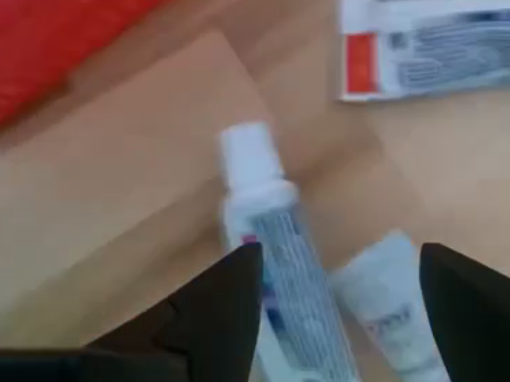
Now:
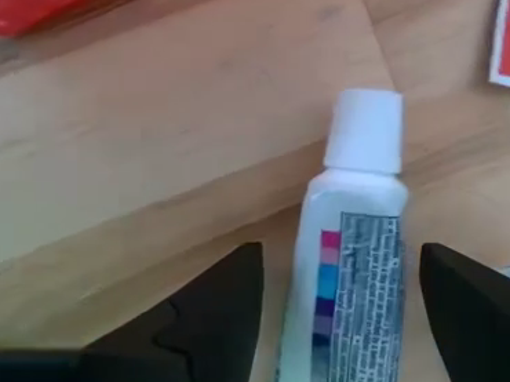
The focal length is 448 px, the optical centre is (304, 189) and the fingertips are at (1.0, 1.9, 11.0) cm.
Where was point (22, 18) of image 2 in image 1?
out of view
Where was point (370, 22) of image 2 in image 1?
[247, 72]
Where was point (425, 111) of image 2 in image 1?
[302, 130]
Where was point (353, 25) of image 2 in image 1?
[235, 77]
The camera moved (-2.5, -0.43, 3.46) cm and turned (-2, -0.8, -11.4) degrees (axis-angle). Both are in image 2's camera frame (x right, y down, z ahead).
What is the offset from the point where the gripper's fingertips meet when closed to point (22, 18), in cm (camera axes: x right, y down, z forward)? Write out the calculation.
Same point in image 1: out of view, so can't triangulate
Depth: about 10.3 cm
Right of the camera = (x - centre x) * depth / focal length = (22 - 304) * 10.3 / 448 = -6.5 cm
Down from the camera = (y - centre y) * depth / focal length = (18 - 189) * 10.3 / 448 = -3.9 cm
Offset = (right, down, depth) - fingertips = (-6.5, -3.9, 10.3) - (1.0, 1.9, 11.0) = (-7.5, -5.8, -0.7) cm
Between the fingers? no
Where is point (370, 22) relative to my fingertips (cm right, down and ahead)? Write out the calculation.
Same point in image 1: (247, 72)
Lens distortion: small
Without the rotation = (247, 72) rotated by (2, 0.8, 11.4) degrees = (279, 47)
Disparity in x = 279 - 370 = -91 px
Pixels from centre = 279 - 304 = -25 px
Depth = (focal length * move right - pixels from centre * move ahead) / disparity = (448 * (-2.5) - (-25) * 3.46) / (-91) = (-1120 - (-86.5)) / (-91) = -1033.5 / (-91) = 11.4 cm
Right of the camera = (x - centre x) * depth / focal length = (370 - 304) * 11.4 / 448 = 1.7 cm
Down from the camera = (y - centre y) * depth / focal length = (22 - 189) * 11.4 / 448 = -4.2 cm
Offset = (right, down, depth) - fingertips = (1.7, -4.2, 11.4) - (1.0, 1.9, 11.0) = (0.7, -6.1, 0.4) cm
Between the fingers? no
